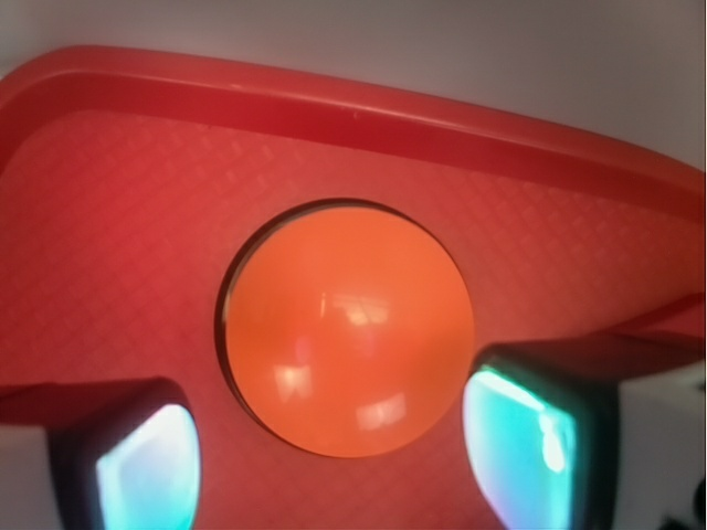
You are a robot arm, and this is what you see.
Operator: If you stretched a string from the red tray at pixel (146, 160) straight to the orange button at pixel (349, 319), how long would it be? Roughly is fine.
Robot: 4 inches.
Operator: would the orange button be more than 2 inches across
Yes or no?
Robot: Yes.
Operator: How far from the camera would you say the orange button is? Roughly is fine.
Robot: 4 inches.
